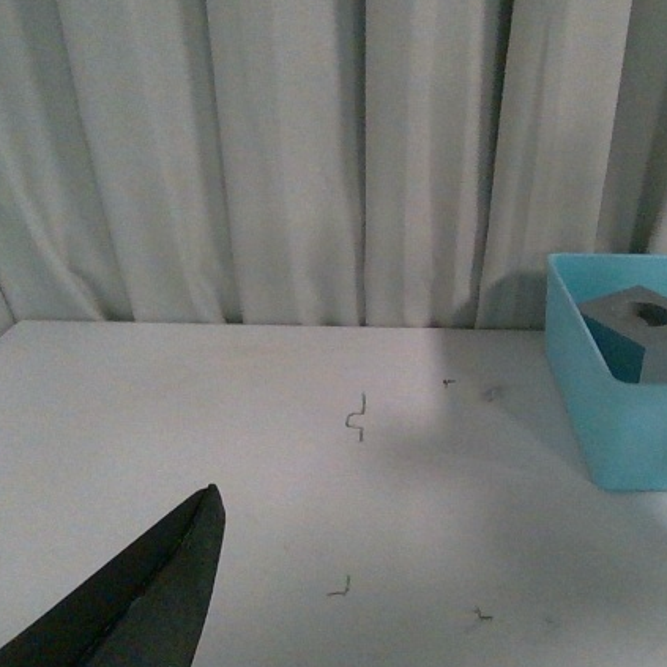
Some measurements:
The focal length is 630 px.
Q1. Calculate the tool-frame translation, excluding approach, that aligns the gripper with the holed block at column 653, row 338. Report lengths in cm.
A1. right 18.9; down 16.7

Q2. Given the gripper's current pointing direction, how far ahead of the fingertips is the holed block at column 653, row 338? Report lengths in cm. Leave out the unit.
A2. 37.1

